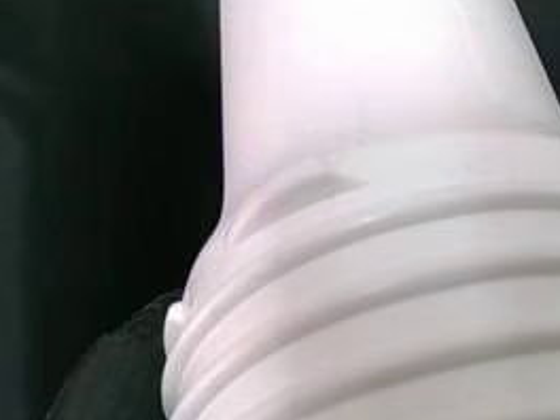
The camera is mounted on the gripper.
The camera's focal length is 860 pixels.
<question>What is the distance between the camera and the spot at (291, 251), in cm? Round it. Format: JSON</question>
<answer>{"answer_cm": 6}</answer>
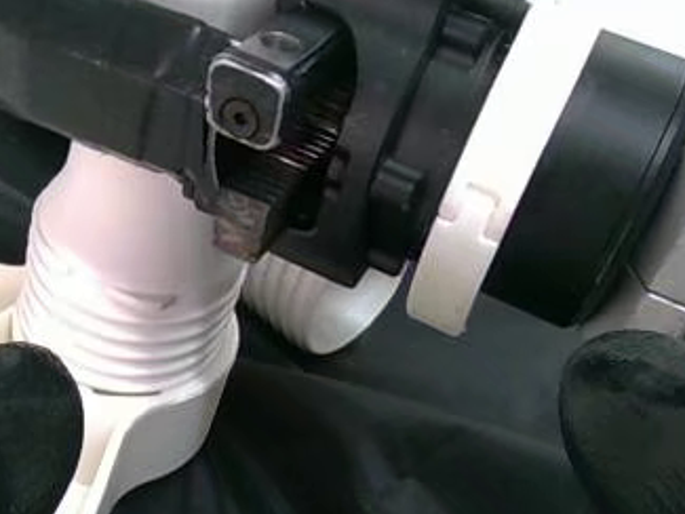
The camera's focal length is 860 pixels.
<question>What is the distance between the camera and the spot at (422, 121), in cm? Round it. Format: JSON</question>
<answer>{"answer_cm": 12}</answer>
